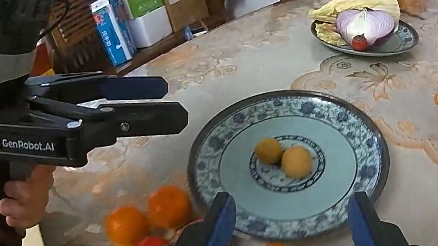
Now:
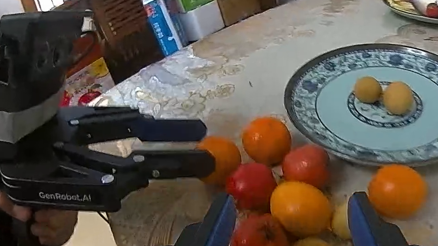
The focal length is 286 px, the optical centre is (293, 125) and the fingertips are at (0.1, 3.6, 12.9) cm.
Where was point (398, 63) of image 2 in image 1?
[310, 111]
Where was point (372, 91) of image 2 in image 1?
[272, 153]
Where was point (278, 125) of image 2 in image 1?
[179, 193]
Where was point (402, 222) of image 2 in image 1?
out of view
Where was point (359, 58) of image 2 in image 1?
[269, 106]
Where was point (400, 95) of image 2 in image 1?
[298, 158]
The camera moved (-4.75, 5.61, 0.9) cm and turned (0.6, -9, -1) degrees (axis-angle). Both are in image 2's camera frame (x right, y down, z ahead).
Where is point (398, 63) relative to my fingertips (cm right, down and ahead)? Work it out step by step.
Same point in image 1: (310, 111)
Lens distortion: too large to triangulate
Depth ≈ 28.5 cm
Right of the camera ≈ 11.3 cm
Down from the camera ≈ -6.7 cm
Offset = (right, down, depth) − fingertips = (11.3, -6.7, 28.5) − (0.1, 3.6, 12.9) = (11.2, -10.3, 15.6) cm
Between the fingers? no
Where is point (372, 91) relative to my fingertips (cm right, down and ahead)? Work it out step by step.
Same point in image 1: (272, 153)
Lens distortion: small
Corrected for the turn = (272, 153) rotated by (-0.6, 9, 1) degrees = (317, 156)
Parallax in y = 156 − 91 = 65 px
Pixels from centre = 156 − 125 = 31 px
Depth = (focal length × move down − pixels from centre × move ahead) ÷ parallax = (286 × 5.61 − 31 × 0.9) ÷ 65 = (1604.46 − 27.9) ÷ 65 = 1576.56 ÷ 65 = 24.3 cm
Right of the camera ≈ 7.0 cm
Down from the camera ≈ -3.0 cm
Offset = (right, down, depth) − fingertips = (7.0, -3.0, 24.3) − (0.1, 3.6, 12.9) = (6.9, -6.6, 11.4) cm
Between the fingers? no
